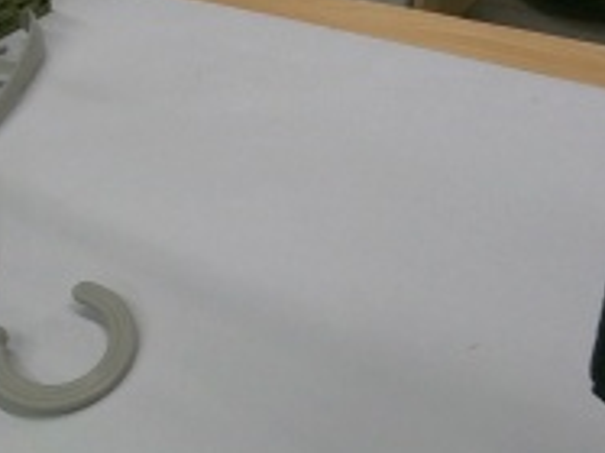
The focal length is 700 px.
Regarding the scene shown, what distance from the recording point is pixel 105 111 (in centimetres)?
42.7

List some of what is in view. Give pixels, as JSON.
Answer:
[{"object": "loose hanger hook", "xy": [121, 341]}]

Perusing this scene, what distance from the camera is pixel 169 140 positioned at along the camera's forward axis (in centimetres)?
40.0

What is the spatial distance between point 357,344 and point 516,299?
71mm

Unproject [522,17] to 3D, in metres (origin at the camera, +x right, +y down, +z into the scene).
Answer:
(0.537, -0.516, 1.788)

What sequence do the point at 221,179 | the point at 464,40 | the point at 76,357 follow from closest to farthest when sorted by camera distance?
the point at 76,357, the point at 221,179, the point at 464,40

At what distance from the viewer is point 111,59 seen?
478mm

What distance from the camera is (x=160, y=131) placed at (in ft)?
1.34

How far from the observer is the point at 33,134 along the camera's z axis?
0.41m

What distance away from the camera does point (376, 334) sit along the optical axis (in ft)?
0.95

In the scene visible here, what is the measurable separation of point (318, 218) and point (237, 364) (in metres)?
0.09

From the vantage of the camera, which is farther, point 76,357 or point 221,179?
point 221,179

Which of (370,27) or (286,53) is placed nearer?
(286,53)

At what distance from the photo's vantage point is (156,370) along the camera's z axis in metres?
0.28

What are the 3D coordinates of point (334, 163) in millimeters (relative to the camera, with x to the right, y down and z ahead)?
(16, -34, 380)

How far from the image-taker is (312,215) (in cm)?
34.8

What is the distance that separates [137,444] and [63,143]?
213 millimetres

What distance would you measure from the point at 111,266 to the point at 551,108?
26.1 cm
